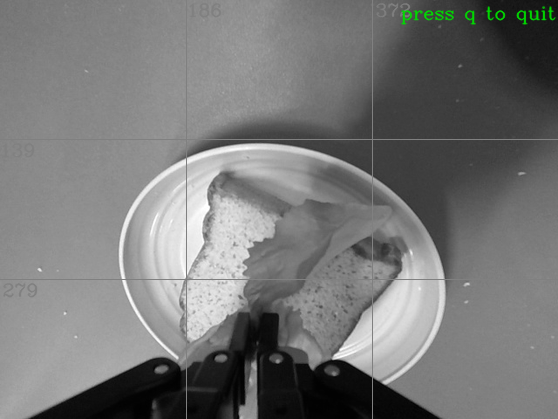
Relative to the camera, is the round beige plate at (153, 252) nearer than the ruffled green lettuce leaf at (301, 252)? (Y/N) N.
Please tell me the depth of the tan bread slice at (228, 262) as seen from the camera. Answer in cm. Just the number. 19.9
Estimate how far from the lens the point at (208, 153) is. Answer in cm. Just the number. 16.8
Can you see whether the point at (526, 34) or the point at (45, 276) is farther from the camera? point at (45, 276)
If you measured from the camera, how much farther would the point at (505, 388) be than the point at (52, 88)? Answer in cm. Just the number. 5.0
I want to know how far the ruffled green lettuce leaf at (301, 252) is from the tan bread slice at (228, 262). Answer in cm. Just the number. 6.7
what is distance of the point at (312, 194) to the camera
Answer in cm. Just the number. 18.7
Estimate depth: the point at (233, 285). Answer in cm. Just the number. 20.5
